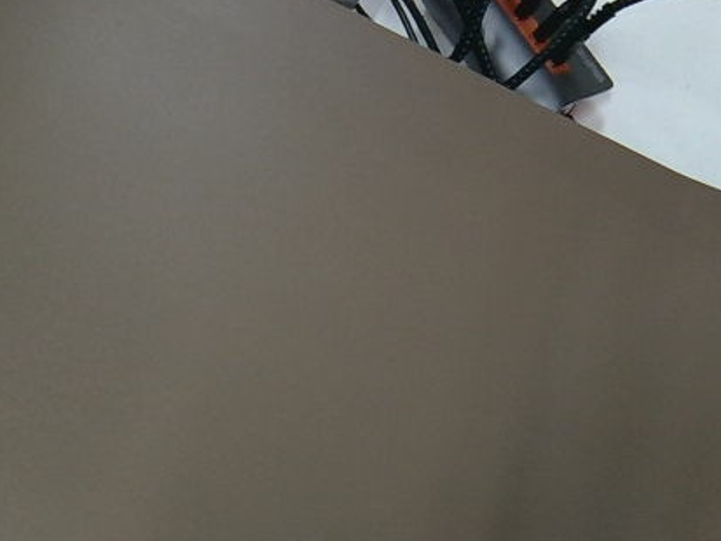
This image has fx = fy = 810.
Comparing the point at (79, 433) and the point at (650, 526), the more distant object is the point at (650, 526).
The estimated depth of the point at (254, 156) from the camera is 29.8 cm.
The camera's distance to the point at (604, 49) comes out to 47.0 cm.
